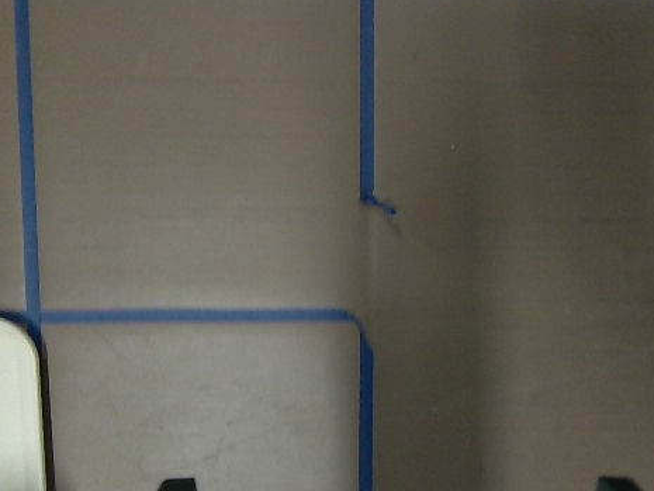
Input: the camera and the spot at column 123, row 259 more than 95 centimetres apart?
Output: No
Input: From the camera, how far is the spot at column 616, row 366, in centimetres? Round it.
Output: 49 centimetres or so.
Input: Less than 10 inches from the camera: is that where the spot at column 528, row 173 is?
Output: No
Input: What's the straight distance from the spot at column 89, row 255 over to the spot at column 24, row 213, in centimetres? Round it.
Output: Close to 5 centimetres.
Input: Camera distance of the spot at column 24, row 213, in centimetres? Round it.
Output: 48 centimetres or so.
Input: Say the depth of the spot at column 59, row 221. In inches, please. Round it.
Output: The camera is 19 inches from the spot at column 59, row 221.
